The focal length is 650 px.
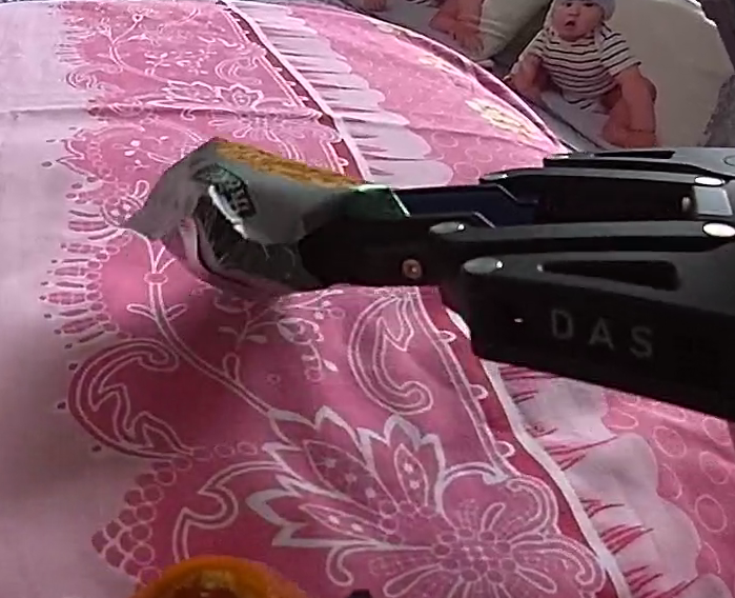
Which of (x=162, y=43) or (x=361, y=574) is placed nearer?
(x=361, y=574)

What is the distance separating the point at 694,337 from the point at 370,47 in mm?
411

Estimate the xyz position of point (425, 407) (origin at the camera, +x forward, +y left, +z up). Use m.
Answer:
(0.192, -0.018, -0.032)

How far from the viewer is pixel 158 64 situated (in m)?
0.351

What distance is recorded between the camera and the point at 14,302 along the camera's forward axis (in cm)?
17.7

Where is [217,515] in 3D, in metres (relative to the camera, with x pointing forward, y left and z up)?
(0.140, 0.034, -0.050)

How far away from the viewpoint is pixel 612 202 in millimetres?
167

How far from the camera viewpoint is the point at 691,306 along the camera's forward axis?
92 mm

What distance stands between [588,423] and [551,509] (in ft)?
0.152

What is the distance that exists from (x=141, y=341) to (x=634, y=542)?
0.514ft

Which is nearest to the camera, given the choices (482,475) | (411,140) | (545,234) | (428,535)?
(545,234)

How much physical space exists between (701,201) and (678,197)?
19 millimetres

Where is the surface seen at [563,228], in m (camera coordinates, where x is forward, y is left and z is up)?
(0.125, -0.039, 0.015)

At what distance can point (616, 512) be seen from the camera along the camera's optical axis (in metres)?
0.178

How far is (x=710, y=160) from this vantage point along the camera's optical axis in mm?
162

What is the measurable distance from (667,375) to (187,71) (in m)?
0.326

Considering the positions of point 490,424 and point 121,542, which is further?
point 490,424

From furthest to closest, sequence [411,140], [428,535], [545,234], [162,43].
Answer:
[162,43]
[411,140]
[428,535]
[545,234]

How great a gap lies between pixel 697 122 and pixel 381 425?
3.526ft

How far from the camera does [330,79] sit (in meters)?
0.385

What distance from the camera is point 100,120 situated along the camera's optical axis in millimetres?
280

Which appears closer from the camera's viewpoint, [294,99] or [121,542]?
[121,542]

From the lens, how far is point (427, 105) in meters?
0.391
